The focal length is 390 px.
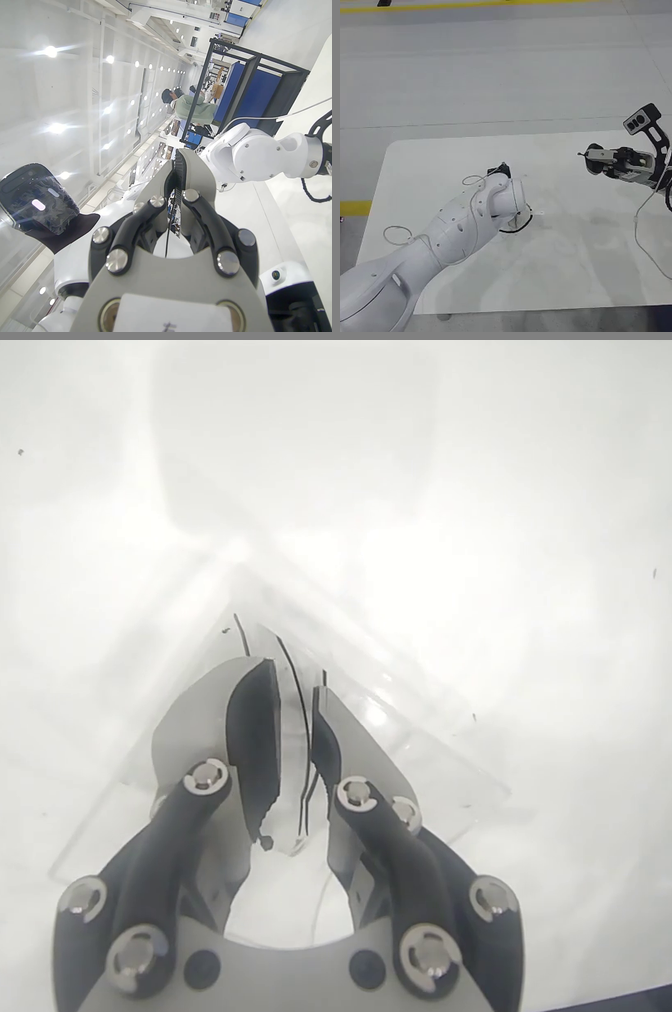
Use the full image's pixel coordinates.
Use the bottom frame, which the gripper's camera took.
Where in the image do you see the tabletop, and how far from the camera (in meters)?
[30, 594], 0.106 meters

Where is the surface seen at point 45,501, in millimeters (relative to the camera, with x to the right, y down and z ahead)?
(-78, -48, 98)

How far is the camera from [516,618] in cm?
14.2

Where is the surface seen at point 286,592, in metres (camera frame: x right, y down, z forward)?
(-0.015, -0.026, 0.122)

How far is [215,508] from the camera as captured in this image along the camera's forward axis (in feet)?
0.356

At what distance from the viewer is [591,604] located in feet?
0.479

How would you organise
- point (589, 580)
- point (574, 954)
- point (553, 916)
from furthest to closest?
1. point (574, 954)
2. point (553, 916)
3. point (589, 580)

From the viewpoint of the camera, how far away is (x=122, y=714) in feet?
0.418

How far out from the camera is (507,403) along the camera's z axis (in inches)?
4.46

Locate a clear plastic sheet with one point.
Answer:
[440,748]

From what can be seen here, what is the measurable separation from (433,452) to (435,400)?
0.040ft

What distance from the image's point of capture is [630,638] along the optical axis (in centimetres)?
15.7

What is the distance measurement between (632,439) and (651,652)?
8.0 centimetres

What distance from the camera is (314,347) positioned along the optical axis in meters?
0.099

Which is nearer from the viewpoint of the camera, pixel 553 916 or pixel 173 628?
pixel 173 628

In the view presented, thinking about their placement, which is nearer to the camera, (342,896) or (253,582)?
(253,582)

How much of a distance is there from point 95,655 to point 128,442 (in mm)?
62

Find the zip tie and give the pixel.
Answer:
[303, 701]

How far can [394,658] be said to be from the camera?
0.139 m

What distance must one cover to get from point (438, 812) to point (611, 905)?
168 mm
